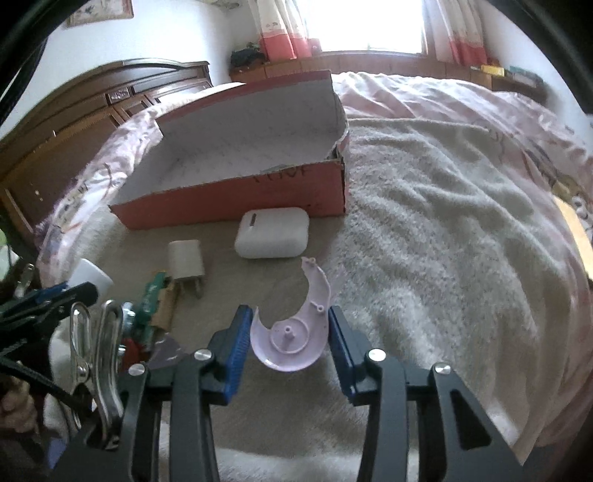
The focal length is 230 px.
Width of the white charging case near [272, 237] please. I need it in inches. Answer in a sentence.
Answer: The white charging case near [272, 237] measures 2.1 in across.
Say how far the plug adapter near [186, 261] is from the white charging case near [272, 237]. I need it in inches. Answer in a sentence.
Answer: The plug adapter near [186, 261] and the white charging case near [272, 237] are 2.7 in apart.
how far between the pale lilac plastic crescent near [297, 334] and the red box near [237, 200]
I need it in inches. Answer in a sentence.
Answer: A string stretched from the pale lilac plastic crescent near [297, 334] to the red box near [237, 200] would measure 4.7 in.
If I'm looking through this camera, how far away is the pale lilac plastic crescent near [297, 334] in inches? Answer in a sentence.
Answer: By my estimate, the pale lilac plastic crescent near [297, 334] is 4.4 in from the camera.
